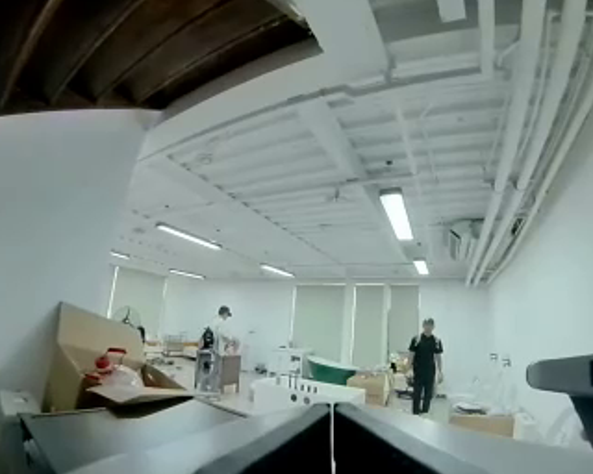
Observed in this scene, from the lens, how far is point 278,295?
5.728 m

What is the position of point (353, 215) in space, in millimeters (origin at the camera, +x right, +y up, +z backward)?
(705, 276, -3477)

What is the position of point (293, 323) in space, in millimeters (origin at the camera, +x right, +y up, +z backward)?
(-76, -1780, -5614)

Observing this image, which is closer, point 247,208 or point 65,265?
point 65,265

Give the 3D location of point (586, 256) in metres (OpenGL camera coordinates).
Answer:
(1.833, -0.069, -1.250)

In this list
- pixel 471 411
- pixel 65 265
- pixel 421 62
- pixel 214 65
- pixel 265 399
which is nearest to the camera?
pixel 421 62

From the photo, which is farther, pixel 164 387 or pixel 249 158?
pixel 249 158

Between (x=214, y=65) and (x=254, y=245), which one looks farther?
(x=254, y=245)

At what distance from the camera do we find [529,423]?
1.526 meters

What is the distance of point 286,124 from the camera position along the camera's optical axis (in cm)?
206.1

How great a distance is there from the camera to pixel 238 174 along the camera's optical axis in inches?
111.74

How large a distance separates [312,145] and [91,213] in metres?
1.637

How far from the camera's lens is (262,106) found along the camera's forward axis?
1.584 meters

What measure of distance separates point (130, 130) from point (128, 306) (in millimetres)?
4303

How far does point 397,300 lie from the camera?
4933mm

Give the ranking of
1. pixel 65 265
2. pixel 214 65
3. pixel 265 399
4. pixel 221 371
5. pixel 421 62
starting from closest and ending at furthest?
pixel 421 62 → pixel 65 265 → pixel 214 65 → pixel 265 399 → pixel 221 371

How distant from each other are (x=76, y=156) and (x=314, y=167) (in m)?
1.834

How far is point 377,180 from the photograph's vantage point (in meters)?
2.187

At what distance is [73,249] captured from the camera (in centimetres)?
137.6

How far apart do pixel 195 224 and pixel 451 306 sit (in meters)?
4.360

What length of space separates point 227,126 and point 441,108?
1.396 m

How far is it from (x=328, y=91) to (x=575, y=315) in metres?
2.128

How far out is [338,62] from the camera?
3.983 ft
